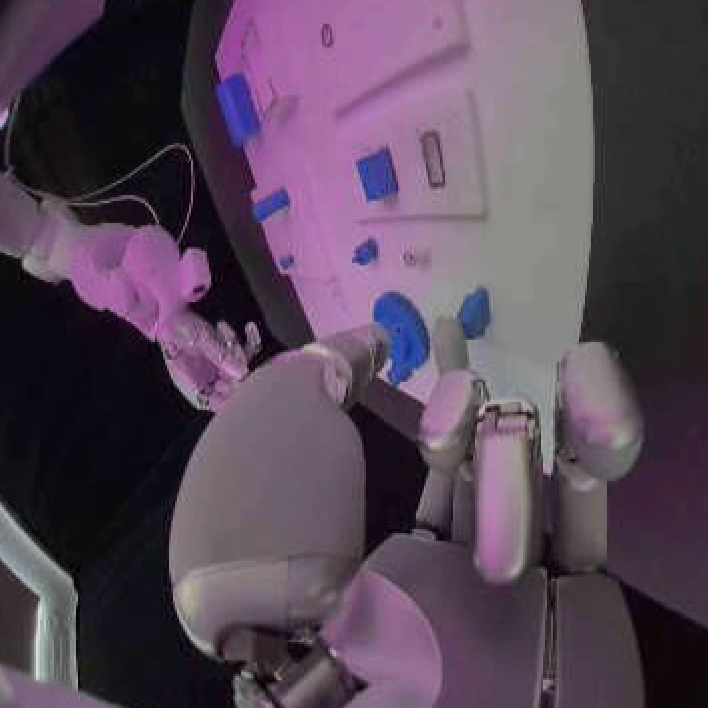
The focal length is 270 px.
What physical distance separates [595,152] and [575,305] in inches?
2.45

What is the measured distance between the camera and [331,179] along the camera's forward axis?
20.8cm

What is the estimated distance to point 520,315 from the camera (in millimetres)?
137

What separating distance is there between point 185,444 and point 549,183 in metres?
1.49

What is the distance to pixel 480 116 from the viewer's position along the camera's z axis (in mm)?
100

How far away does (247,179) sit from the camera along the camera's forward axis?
388mm

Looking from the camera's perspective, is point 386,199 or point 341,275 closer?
point 386,199

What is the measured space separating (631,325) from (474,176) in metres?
0.10

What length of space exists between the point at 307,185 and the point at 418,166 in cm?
13.7

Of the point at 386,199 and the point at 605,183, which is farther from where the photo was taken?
the point at 386,199

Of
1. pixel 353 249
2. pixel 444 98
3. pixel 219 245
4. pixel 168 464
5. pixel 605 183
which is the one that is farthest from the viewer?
pixel 168 464

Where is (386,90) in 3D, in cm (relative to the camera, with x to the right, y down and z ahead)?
(1.3, -12.4, 13.0)

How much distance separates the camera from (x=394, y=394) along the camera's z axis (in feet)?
1.11

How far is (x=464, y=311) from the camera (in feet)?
0.48

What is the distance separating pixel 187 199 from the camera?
0.63 metres

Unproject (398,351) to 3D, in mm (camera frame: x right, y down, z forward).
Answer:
(36, -2, 219)

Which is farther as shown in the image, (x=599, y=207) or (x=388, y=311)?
(x=388, y=311)

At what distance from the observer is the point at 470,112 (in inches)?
3.88

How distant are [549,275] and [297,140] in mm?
224

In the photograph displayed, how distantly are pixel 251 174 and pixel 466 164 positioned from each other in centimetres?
35.7

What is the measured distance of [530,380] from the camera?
15.0cm

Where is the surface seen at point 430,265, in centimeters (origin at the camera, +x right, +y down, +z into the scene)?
(5.1, -4.9, 17.5)

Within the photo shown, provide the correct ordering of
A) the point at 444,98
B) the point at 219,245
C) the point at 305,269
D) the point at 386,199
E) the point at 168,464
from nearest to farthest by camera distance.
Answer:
1. the point at 444,98
2. the point at 386,199
3. the point at 305,269
4. the point at 219,245
5. the point at 168,464
